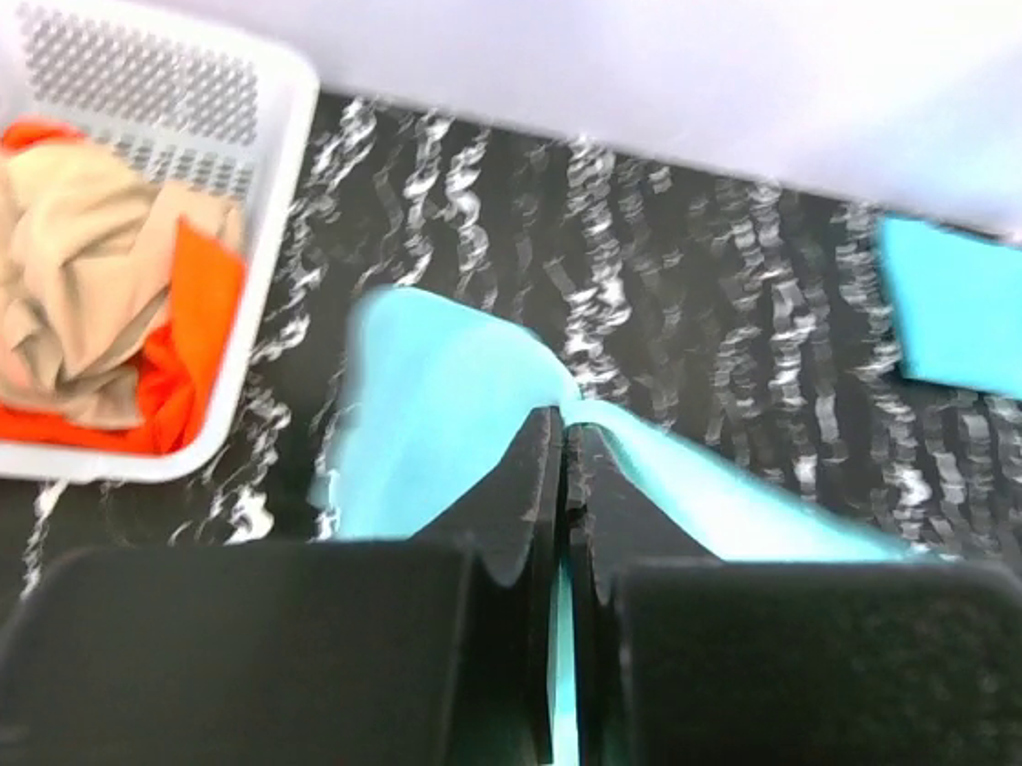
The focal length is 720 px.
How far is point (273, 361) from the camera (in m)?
0.557
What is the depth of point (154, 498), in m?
0.489
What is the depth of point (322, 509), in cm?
52.3
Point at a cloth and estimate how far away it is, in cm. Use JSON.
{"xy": [81, 271], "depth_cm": 44.9}
